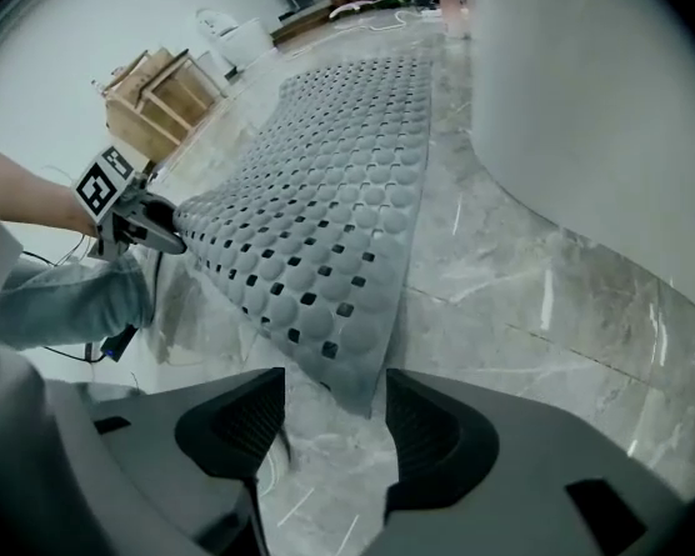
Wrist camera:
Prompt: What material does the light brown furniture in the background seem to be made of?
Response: Wood

Prompt: farther from camera: point x=251, y=134 than the mat at pixel x=326, y=191?
Response: Yes

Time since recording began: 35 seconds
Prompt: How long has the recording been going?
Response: 35 seconds

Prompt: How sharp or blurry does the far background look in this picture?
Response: Somewhat soft and blurry

Prompt: What's the z-distance of point x=318, y=186 from the camera?
Response: 168 mm

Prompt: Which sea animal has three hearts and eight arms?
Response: An octopus has three hearts and eight arms.

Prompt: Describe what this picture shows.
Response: A grey mat with holes is held up at one corner by a gripper with black-and-white markers, above a shiny marbled floor, with another gripper's jaws in the foreground.

Prompt: Which object lies further away from the lens, point x=231, y=330 or point x=348, y=160?
Response: Point x=231, y=330

Prompt: how far point x=318, y=186 from the mat at pixel x=326, y=191
Response: 14 mm

